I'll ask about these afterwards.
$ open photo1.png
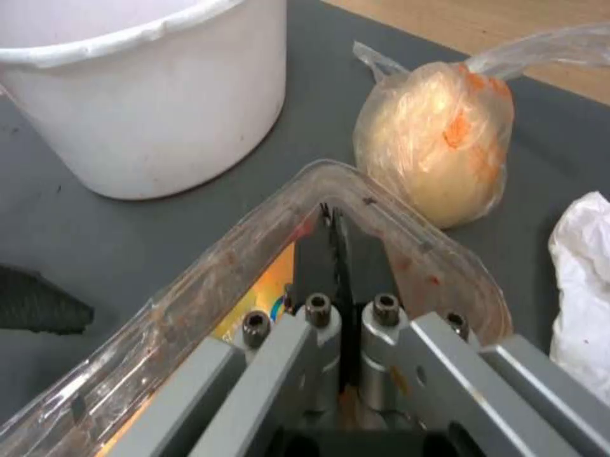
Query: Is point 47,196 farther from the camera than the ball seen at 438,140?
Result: yes
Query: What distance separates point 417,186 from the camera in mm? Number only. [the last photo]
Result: 166
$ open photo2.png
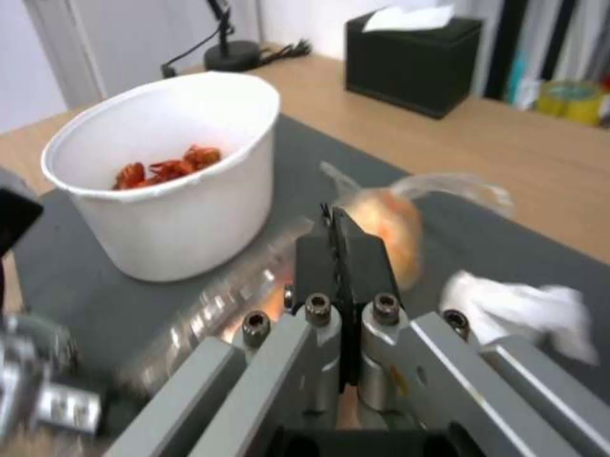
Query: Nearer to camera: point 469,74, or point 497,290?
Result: point 497,290
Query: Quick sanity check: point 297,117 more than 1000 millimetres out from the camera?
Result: no
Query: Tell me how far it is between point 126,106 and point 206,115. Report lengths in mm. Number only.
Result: 99
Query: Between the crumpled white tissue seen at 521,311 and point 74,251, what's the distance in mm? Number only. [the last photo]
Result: 430
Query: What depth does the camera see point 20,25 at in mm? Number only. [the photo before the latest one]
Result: 243
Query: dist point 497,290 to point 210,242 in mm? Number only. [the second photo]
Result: 249
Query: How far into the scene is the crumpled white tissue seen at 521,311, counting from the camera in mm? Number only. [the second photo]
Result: 224
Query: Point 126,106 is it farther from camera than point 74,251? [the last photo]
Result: yes
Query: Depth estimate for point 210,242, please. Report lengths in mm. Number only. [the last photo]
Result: 296
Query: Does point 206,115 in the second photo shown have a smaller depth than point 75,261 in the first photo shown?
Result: no
